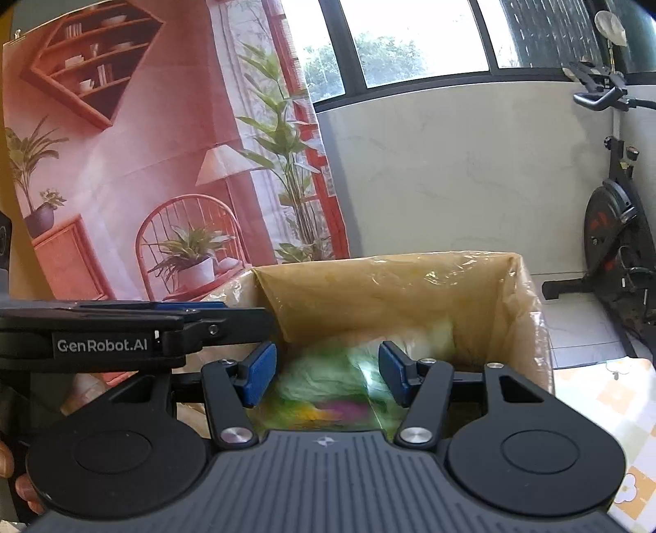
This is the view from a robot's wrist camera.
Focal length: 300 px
Say the depth of the spot at 546,214. Give it in centimeters.
119.9 centimetres

From this vantage point, how far off is the spot at 391,224, in centimeters?
155.2 centimetres

I need the actual distance from the spot at 545,244 to the printed backdrop located at 135,164, not the on-screen one. Give it in centimeters.
180.8 centimetres

Estimate how far from the lens the paler bag located at 427,334 is. Give it in centimeters.
26.6 centimetres

Distance of the printed backdrop located at 135,164 from the lens, in centimeters?
82.0 centimetres

Can you tell how far the spot at 88,136 is from the camera, in centimeters?
68.8 centimetres

